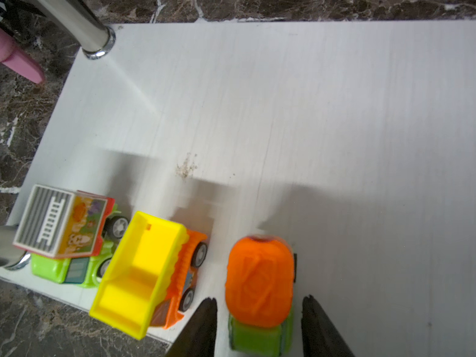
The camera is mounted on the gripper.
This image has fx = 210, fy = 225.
Find the left/right offset of the orange-and-green vehicle located at (259,279) relative to the tips of the gripper. [centimeters]
Answer: Right: 0.1 centimetres
from the fingertips, is the yellow dump truck located at (143,270) under 10 centimetres away
Answer: Yes
Where does the ladder box located at (61,228) sit, left or right, with respect to the gripper?
Answer: Left
How big a vertical shift, in the gripper frame, aims the gripper at the orange-and-green vehicle located at (259,279)? [centimeters]
Answer: Up: 2.8 centimetres
